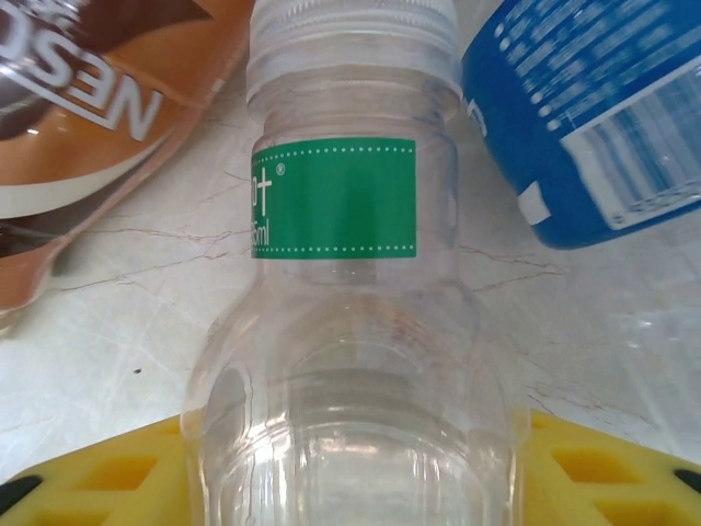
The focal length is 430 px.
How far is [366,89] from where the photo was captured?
7.6cm

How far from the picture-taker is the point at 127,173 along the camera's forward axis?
0.104 metres

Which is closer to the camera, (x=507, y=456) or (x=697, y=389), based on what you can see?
(x=507, y=456)

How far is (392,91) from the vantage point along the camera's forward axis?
0.253ft

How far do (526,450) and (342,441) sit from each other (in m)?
0.031

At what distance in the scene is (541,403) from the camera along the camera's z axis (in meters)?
0.122

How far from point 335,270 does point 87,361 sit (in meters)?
0.105

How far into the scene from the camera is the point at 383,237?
0.073 m

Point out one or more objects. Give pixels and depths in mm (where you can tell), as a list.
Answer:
- clear green-label bottle (340, 197)
- brown-label bottle (99, 99): 87 mm
- blue-label bottle (592, 121): 71 mm

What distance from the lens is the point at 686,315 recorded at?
0.386ft

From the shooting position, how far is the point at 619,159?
70mm

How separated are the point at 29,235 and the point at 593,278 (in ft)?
0.483

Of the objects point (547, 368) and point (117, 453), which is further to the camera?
point (547, 368)

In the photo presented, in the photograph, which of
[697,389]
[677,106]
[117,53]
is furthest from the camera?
[697,389]

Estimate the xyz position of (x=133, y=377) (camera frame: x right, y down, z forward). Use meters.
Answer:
(-0.066, 0.035, 0.133)

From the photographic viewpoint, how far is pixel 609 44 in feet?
0.219

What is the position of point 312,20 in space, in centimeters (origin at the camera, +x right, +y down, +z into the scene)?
(-0.6, -4.3, 7.5)

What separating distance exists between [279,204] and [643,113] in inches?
2.36
